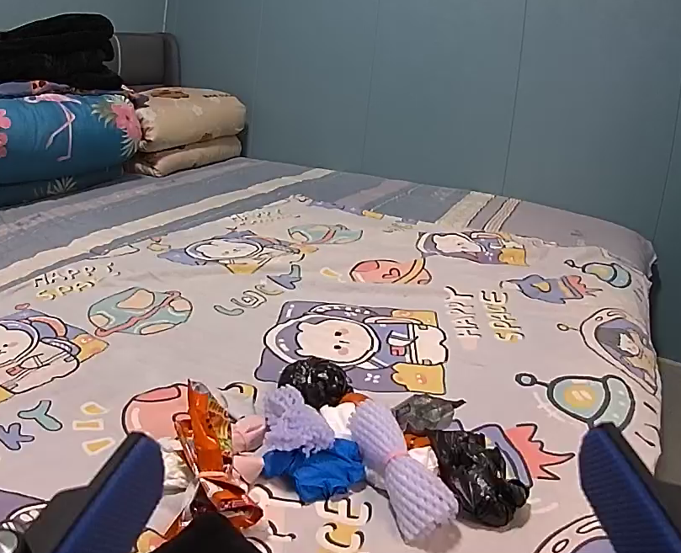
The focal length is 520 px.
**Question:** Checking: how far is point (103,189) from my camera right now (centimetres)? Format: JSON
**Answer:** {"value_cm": 163.7}

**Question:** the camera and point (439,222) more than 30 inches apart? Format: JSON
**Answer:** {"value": true}

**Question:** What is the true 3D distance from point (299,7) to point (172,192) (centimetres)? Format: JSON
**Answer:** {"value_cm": 107.4}

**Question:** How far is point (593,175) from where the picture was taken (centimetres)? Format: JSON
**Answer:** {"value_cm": 167.5}

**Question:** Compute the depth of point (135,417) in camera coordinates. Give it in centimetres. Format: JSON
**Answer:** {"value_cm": 53.8}

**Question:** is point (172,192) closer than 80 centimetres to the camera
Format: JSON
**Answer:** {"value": false}

